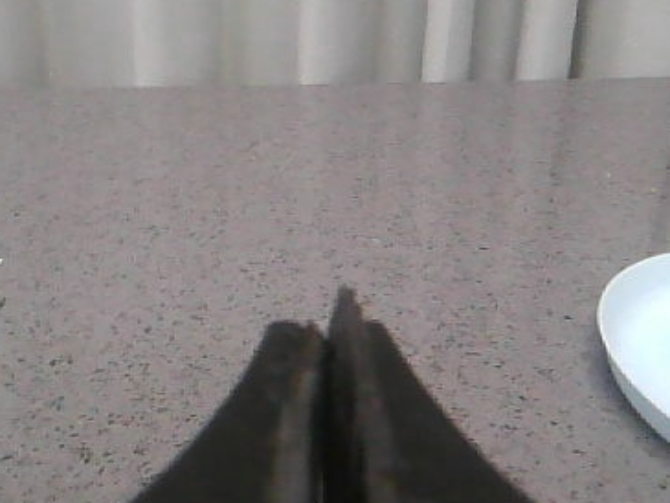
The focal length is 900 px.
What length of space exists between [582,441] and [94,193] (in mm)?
324

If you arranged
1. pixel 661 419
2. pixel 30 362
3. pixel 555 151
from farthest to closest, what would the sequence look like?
pixel 555 151
pixel 30 362
pixel 661 419

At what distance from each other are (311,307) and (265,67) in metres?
0.36

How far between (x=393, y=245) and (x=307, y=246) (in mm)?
48

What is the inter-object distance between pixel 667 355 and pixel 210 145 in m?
0.34

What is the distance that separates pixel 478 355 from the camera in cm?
41.2

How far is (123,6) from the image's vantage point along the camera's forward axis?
2.300 feet

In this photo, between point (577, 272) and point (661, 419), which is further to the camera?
point (577, 272)

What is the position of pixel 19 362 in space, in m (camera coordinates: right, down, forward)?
(-0.137, 0.048, 0.396)

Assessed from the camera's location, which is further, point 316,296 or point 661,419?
point 316,296

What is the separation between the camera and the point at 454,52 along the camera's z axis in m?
0.76

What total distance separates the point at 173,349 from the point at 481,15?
0.47m

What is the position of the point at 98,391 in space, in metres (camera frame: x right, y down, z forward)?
(-0.098, 0.058, 0.380)

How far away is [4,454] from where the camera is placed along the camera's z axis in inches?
13.61

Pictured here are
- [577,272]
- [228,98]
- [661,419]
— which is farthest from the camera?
[228,98]

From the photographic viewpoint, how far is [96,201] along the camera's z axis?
1.760ft

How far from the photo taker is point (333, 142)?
2.076 ft

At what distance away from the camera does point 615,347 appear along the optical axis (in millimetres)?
401

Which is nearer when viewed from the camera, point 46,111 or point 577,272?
point 577,272

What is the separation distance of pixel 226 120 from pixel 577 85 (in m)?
0.31

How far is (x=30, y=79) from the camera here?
729 millimetres

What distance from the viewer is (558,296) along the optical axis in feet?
1.51

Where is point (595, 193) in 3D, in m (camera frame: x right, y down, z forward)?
(0.166, -0.037, 0.574)
